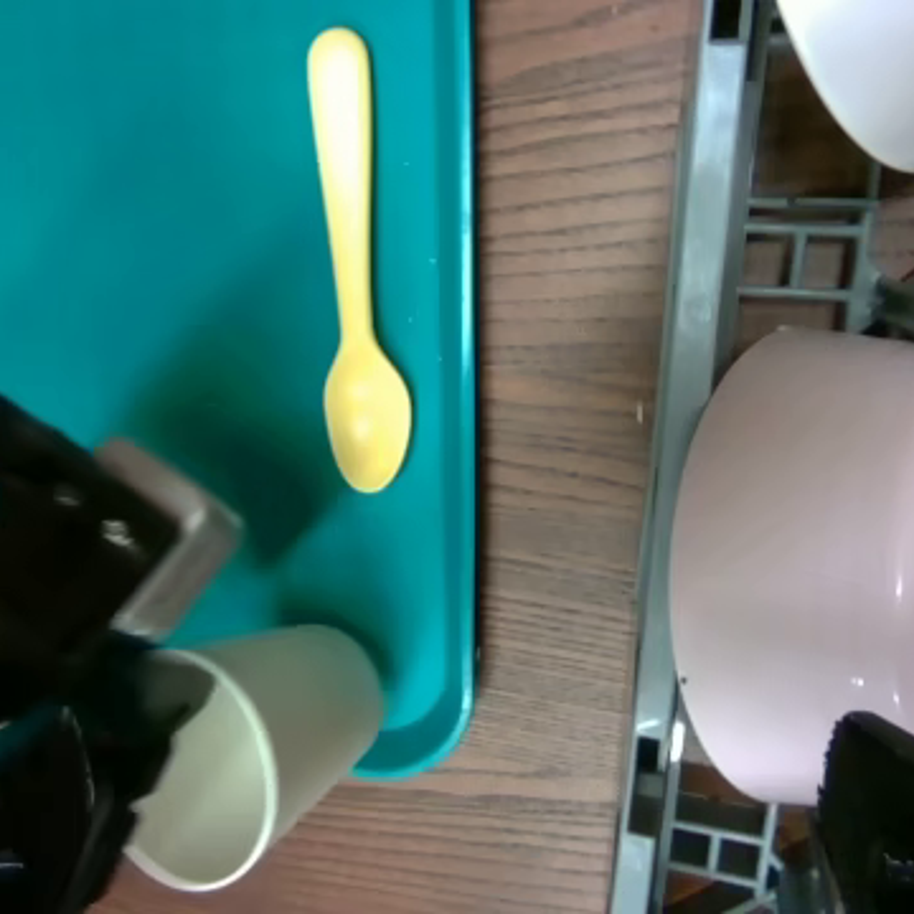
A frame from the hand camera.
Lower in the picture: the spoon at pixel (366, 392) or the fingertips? the fingertips
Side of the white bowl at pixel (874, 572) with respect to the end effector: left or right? right
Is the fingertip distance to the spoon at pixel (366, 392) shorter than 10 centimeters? no
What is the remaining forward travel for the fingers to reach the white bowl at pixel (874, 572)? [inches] 2.2 inches
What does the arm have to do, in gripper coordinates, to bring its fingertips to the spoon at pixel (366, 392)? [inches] left by 1.3 inches, down by 1.3 inches, forward by 8.3 inches
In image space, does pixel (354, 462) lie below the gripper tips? no
